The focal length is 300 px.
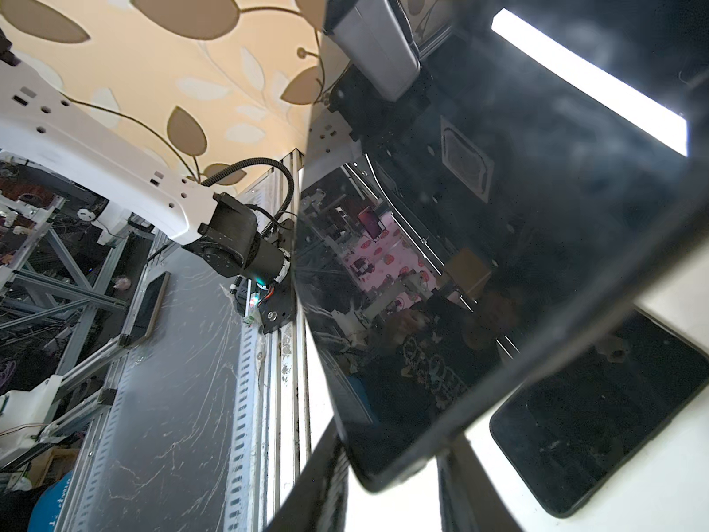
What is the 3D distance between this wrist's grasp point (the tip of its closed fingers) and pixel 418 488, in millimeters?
220

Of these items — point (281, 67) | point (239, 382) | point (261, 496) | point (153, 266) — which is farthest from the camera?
point (153, 266)

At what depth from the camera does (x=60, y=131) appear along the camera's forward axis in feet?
0.979

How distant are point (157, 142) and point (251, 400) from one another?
0.543 metres

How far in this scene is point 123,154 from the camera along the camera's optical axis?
1.090 ft

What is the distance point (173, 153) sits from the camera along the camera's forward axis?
68.8 cm

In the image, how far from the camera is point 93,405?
0.687 meters

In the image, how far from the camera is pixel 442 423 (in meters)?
0.067

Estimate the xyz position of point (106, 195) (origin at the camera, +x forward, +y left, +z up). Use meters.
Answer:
(0.339, 0.249, 0.068)

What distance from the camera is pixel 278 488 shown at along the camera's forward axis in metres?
0.353

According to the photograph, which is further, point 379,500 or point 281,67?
point 281,67

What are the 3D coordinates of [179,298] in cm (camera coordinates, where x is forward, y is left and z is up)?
(71.2, 37.7, -6.6)

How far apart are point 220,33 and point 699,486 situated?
771 millimetres

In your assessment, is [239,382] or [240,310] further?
[240,310]

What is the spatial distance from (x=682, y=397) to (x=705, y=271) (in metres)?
0.095

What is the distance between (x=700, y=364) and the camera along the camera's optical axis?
0.567 feet

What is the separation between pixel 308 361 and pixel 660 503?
0.348 meters

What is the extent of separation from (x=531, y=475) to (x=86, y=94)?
2.751ft

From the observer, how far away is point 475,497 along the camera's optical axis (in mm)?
60

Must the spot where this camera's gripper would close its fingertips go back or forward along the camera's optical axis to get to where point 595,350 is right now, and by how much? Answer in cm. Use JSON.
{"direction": "forward", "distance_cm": 11.8}

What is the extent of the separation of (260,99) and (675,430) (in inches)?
28.77

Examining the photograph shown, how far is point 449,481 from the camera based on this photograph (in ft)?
0.228

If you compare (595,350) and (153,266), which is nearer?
(595,350)

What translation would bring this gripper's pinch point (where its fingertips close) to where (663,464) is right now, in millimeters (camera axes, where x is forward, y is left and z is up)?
(79, -192, -75)

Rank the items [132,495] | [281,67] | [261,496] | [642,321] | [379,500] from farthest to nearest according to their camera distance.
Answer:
[281,67], [132,495], [261,496], [379,500], [642,321]

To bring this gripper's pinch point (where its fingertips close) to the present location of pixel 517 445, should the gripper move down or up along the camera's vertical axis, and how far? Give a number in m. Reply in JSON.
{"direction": "down", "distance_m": 0.084}

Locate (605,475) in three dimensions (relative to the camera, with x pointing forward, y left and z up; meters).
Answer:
(0.184, -0.170, -0.133)
